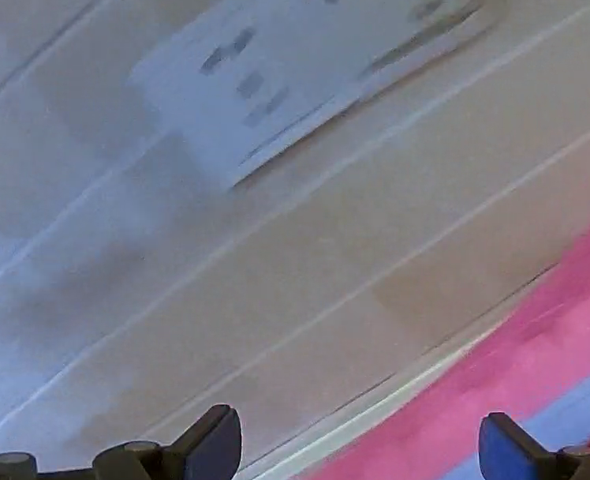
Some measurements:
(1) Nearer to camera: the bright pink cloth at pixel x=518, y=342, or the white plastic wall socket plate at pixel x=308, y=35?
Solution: I'd say the white plastic wall socket plate.
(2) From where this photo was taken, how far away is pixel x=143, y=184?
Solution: Roughly 12.4 in from the viewpoint.
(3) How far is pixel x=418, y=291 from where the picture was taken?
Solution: Maybe 14.5 in.
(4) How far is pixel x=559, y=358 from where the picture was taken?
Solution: I'd estimate 13.2 in.
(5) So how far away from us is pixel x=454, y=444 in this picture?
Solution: Somewhere near 13.8 in.
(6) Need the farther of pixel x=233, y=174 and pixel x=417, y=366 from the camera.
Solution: Pixel x=417, y=366 is the more distant one.
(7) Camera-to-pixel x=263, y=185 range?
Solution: Roughly 12.8 in.
